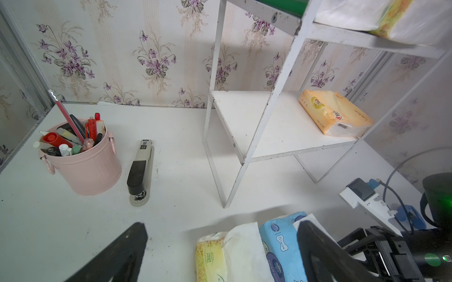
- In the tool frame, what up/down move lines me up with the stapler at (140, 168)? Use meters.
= 0.11 down
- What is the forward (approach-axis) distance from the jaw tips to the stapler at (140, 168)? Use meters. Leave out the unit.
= 0.20
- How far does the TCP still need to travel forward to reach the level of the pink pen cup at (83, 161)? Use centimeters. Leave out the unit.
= 16
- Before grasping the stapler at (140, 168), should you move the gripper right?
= no
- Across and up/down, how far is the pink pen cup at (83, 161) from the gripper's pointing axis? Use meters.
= 0.23 left, then 0.06 down
